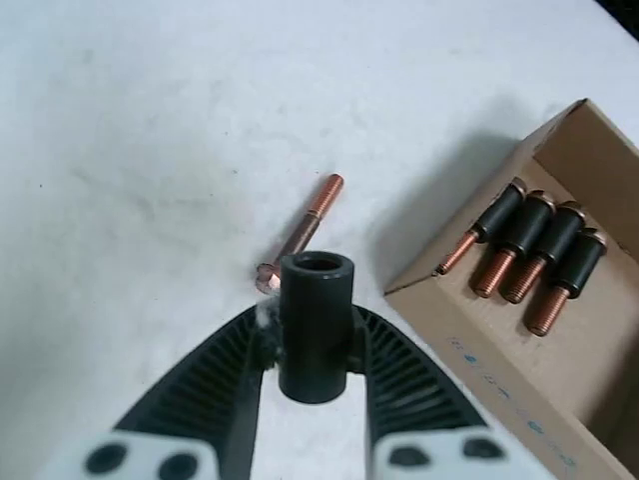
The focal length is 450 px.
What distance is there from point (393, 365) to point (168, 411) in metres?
0.049

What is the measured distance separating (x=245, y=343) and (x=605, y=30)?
1.109 feet

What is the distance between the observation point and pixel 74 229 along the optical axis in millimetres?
202

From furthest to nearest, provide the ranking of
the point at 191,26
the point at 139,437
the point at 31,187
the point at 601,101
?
the point at 601,101 → the point at 191,26 → the point at 31,187 → the point at 139,437

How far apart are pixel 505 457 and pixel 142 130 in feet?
0.688

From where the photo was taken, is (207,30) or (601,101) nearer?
(207,30)

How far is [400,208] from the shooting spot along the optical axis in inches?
9.56

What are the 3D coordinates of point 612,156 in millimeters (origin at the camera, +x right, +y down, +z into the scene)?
(148, -44, 236)

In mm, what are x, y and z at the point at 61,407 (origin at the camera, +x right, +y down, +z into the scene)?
(-109, 68, 183)

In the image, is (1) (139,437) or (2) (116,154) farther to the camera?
(2) (116,154)

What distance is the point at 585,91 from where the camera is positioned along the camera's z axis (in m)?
0.293

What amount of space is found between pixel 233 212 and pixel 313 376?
4.75 inches

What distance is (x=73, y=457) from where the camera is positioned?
0.073 meters

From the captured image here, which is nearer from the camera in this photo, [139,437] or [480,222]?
[139,437]

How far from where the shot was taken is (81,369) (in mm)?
189

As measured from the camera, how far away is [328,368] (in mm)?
121

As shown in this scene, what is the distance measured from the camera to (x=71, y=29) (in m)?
0.226

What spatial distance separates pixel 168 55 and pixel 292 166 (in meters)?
0.086

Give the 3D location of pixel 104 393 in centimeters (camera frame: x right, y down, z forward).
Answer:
(-9.4, 6.4, 18.8)

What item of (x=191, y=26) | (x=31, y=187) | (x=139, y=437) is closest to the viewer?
(x=139, y=437)

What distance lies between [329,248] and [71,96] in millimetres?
145

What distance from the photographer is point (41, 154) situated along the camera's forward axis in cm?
20.7

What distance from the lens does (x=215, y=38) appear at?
24.2cm
